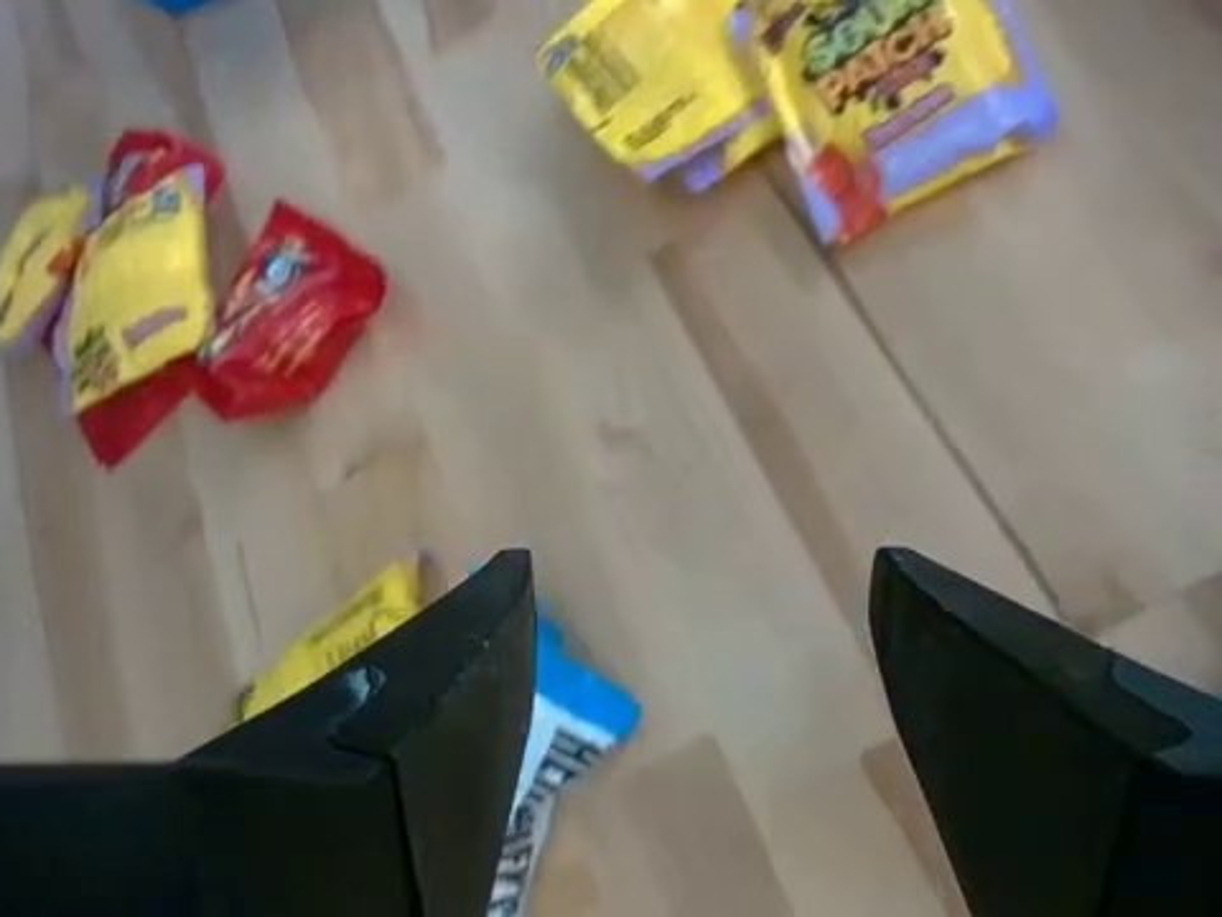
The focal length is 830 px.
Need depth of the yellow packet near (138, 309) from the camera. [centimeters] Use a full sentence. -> The distance between the lens and the yellow packet near (138, 309) is 28.5 centimeters.
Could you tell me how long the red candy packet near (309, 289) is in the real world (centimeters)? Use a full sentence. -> The longest side of the red candy packet near (309, 289) is approximately 7.3 centimeters.
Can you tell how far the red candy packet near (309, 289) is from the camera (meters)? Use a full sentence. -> The distance from the camera to the red candy packet near (309, 289) is 0.282 meters.
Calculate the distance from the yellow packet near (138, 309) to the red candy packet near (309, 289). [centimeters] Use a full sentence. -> The direct distance between the yellow packet near (138, 309) and the red candy packet near (309, 289) works out to 6.1 centimeters.
